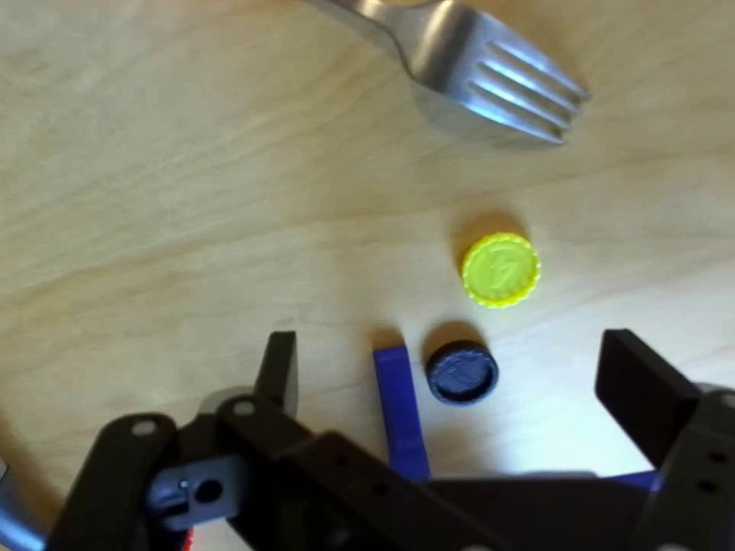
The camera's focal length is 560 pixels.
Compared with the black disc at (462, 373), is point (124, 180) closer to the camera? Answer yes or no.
yes
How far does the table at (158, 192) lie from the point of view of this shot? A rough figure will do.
21 centimetres
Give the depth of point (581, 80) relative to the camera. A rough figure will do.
20 centimetres
